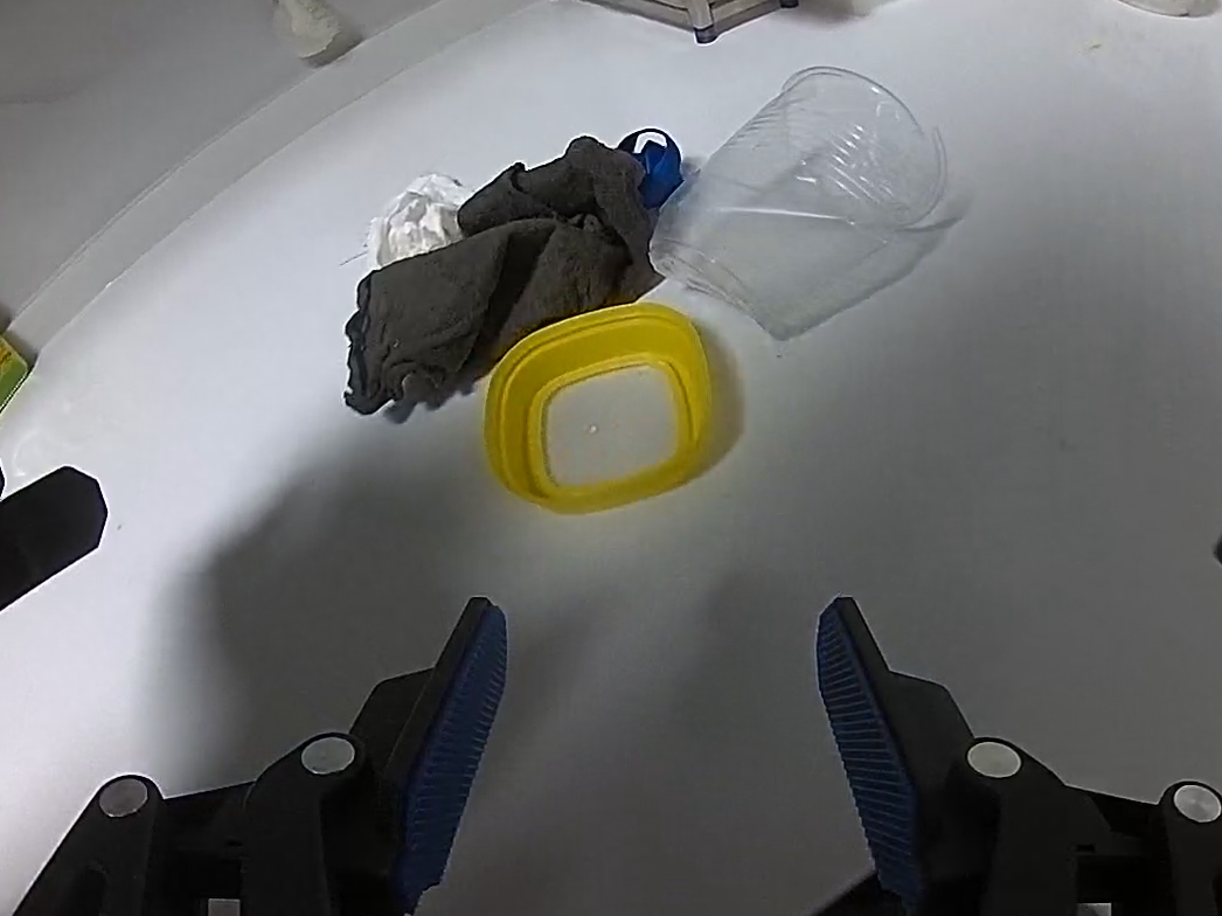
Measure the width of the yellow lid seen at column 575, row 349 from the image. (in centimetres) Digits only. 7.5
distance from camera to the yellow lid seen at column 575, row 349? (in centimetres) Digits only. 24.8
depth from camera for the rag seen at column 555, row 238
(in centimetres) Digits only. 24.3
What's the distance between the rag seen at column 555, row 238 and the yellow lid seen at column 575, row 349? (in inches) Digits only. 1.6
